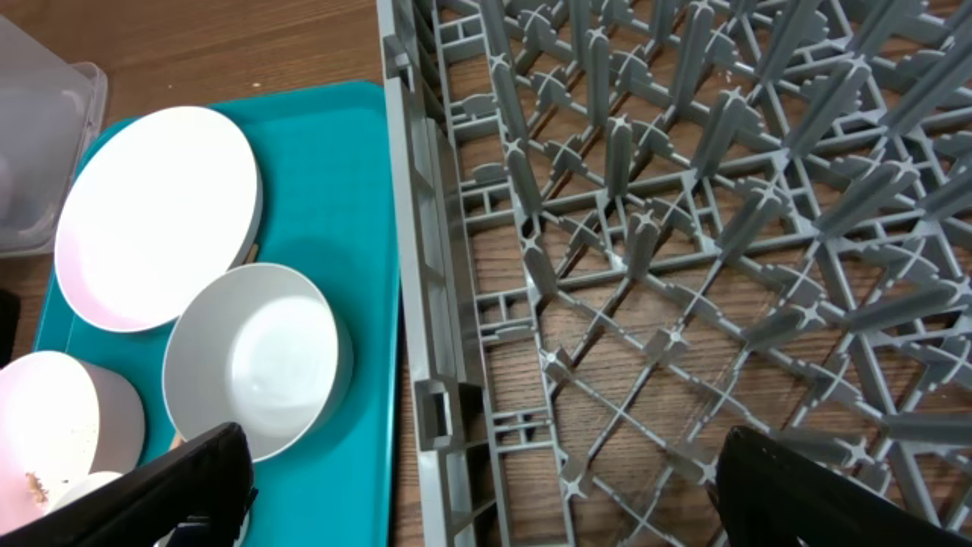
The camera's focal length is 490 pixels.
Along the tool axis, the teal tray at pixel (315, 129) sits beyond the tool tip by 0.332 meters.
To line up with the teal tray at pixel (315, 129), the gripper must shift left.
